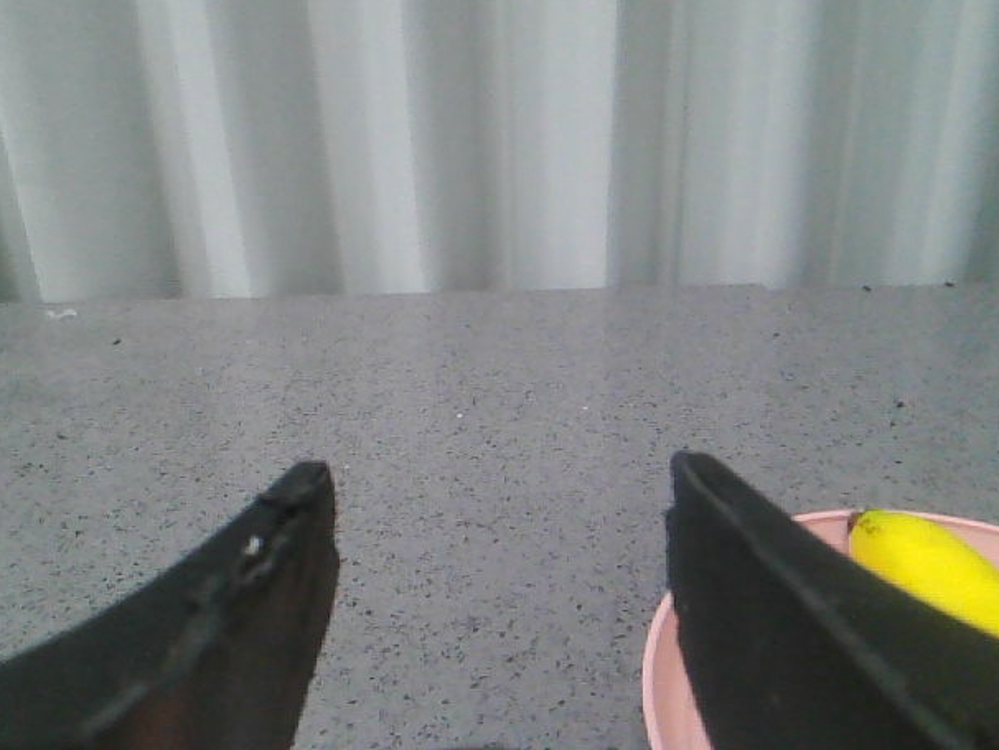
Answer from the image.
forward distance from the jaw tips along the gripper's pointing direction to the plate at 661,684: 11.2 cm
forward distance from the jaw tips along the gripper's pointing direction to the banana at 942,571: 13.4 cm
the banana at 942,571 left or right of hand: Right
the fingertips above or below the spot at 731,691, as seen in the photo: Above
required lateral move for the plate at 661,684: Right
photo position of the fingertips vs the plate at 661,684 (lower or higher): Higher
